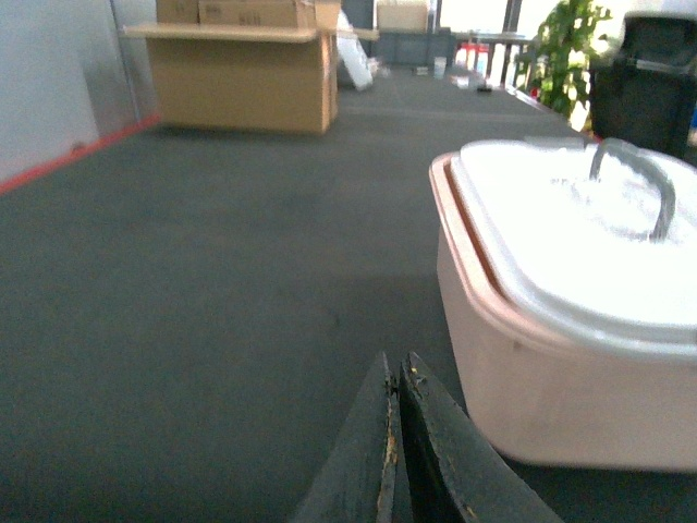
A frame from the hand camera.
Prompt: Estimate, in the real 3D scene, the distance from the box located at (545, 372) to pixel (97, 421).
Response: 13.4 in.

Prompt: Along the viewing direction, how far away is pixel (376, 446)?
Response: 2.8 in.

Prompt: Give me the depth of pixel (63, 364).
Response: 16.0 in.

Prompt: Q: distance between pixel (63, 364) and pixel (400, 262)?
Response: 15.3 in.

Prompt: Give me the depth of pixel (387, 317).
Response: 18.8 in.

